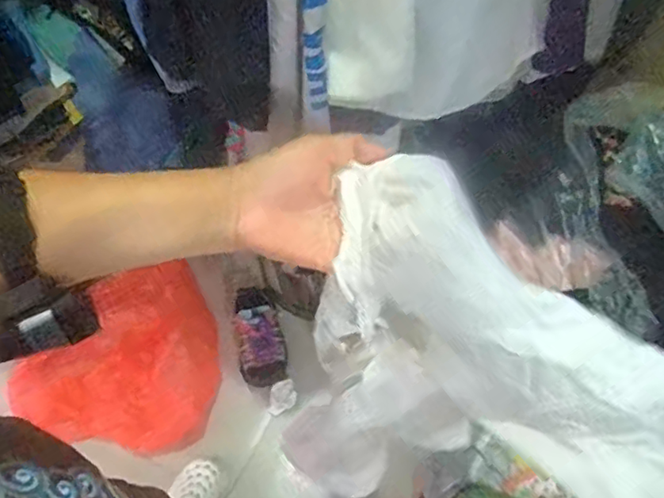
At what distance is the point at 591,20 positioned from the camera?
76.2cm

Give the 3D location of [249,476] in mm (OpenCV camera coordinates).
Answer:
(-203, 563, 1417)

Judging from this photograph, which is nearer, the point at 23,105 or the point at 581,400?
the point at 581,400

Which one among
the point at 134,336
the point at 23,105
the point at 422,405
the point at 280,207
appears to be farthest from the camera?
the point at 134,336

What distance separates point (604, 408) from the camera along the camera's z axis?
423 millimetres

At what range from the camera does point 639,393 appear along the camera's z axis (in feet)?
1.328

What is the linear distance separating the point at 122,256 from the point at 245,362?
110.0 cm

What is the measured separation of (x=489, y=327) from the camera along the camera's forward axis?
397 mm

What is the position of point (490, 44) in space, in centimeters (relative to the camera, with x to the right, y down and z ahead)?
(19.7, -25.3, 71.2)

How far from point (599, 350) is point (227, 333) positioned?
1.156 m

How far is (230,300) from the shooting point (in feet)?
4.844

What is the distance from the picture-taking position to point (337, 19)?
0.710 meters

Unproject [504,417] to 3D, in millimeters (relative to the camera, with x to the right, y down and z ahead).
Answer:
(138, 135, 459)

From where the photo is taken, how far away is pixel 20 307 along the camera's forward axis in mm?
348

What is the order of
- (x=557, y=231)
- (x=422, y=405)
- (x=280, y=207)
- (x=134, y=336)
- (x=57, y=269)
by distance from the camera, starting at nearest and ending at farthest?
1. (x=57, y=269)
2. (x=280, y=207)
3. (x=422, y=405)
4. (x=557, y=231)
5. (x=134, y=336)

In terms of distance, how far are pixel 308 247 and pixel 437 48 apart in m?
0.412

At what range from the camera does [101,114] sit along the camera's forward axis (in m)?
1.238

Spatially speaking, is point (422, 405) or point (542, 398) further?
point (422, 405)

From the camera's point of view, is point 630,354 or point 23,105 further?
point 23,105

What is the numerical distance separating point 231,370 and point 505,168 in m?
0.897

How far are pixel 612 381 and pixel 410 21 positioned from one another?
481mm

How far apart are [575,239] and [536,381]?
40.5cm

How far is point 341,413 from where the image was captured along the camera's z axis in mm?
537
